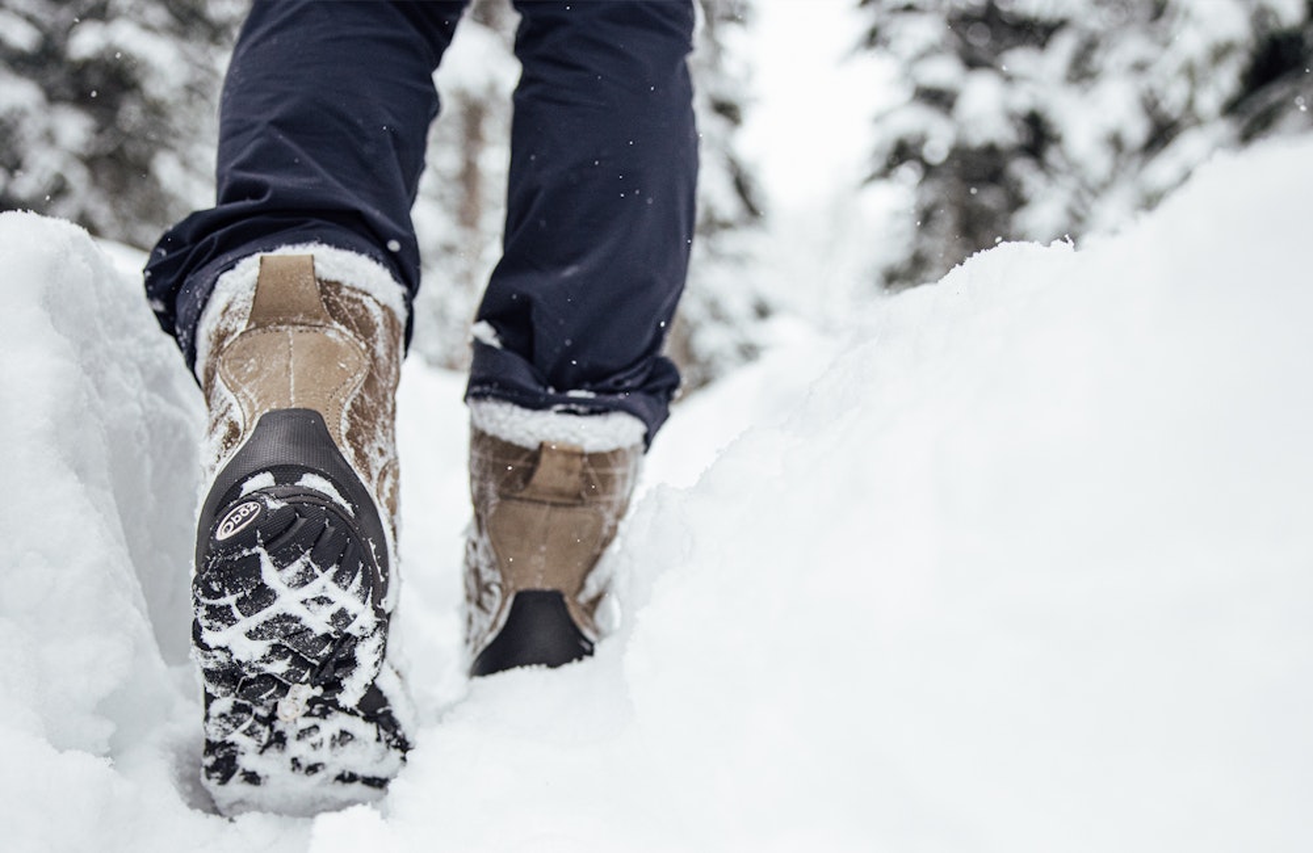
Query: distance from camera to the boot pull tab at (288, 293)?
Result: The boot pull tab at (288, 293) sits 72.6 cm from the camera.
